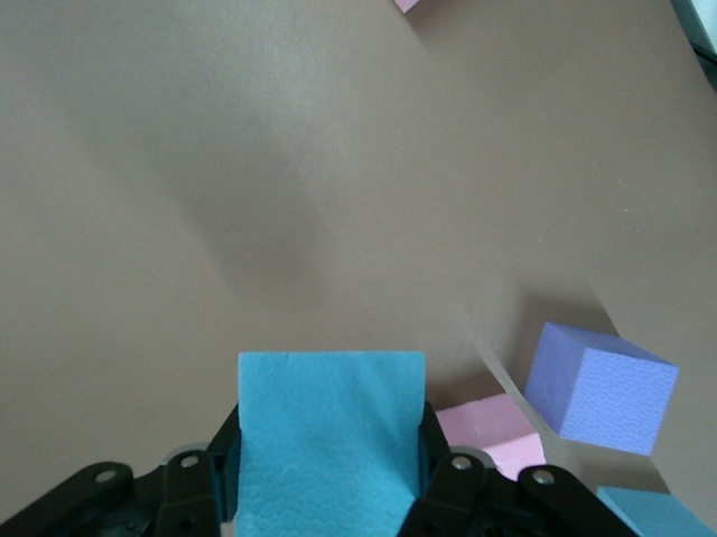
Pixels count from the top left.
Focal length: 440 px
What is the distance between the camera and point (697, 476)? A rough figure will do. 0.34 metres
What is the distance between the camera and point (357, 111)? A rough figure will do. 0.30 metres
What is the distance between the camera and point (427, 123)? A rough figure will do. 0.30 metres
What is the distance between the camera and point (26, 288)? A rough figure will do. 0.31 metres
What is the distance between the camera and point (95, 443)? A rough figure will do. 0.33 metres
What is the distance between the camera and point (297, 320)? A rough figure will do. 0.32 metres
